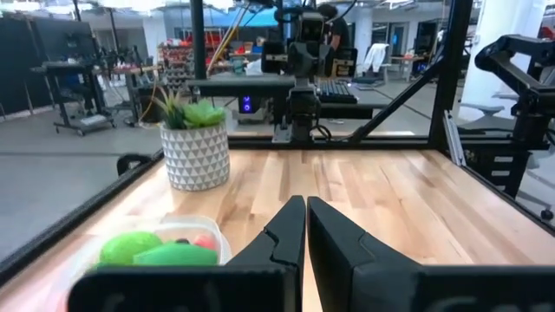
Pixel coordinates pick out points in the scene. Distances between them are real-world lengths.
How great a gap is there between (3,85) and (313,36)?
5149 mm

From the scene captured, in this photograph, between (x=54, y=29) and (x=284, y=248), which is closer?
(x=284, y=248)

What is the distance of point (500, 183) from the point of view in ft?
2.516

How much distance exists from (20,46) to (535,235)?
540.2cm

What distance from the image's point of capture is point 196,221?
37.4 centimetres

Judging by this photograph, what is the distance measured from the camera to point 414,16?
433.3 centimetres

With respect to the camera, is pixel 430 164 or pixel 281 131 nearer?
pixel 430 164

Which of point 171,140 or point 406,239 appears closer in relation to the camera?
point 406,239

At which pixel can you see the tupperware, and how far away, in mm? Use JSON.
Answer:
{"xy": [152, 251], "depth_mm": 314}

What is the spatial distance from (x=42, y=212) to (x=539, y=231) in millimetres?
2643

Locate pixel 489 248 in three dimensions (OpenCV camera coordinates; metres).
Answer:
(0.288, 0.123, 0.381)

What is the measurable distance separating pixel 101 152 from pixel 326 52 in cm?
333.0

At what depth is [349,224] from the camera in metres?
0.080

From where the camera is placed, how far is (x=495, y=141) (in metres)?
0.742

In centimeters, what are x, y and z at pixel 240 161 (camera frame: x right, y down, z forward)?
(-9.9, 0.7, 70.9)

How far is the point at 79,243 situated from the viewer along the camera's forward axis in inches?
16.26

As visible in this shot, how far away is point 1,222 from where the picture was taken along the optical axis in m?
1.908

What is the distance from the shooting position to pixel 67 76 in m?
3.656
